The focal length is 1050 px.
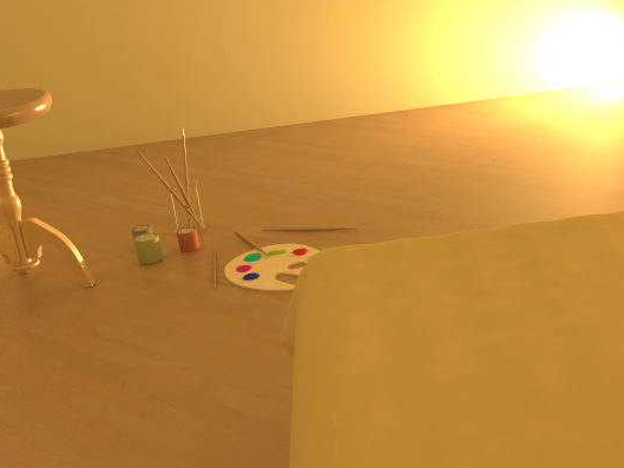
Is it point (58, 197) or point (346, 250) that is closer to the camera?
point (346, 250)

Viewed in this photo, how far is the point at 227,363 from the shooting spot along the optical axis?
95.0 inches

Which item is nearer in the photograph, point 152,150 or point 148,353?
point 148,353

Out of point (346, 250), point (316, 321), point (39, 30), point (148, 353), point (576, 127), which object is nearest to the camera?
point (316, 321)

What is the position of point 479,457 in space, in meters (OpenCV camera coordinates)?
(0.18, 0.24, 1.11)

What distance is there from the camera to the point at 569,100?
14.3 feet

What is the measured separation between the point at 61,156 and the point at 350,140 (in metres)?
1.30

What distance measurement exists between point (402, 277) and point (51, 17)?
3231mm

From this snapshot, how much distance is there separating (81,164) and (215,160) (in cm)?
62

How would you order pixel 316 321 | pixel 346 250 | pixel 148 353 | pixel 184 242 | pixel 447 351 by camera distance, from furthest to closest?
1. pixel 184 242
2. pixel 148 353
3. pixel 346 250
4. pixel 316 321
5. pixel 447 351

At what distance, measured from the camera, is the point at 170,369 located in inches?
95.6

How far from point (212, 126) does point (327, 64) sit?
57cm

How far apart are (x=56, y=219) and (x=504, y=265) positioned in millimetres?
2405

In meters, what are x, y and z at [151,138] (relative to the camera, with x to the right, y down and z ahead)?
(-0.70, -0.41, 4.62)

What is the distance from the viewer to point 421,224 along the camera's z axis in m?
3.13

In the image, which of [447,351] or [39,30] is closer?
[447,351]

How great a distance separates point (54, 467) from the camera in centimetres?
208

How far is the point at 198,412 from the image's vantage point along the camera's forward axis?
2.21 meters

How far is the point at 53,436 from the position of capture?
2.20 metres

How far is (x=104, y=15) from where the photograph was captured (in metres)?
4.45

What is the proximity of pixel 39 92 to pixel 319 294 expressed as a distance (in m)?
1.58

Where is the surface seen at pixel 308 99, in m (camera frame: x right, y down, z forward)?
(-0.01, -0.58, 4.57)

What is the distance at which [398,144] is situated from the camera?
4050mm
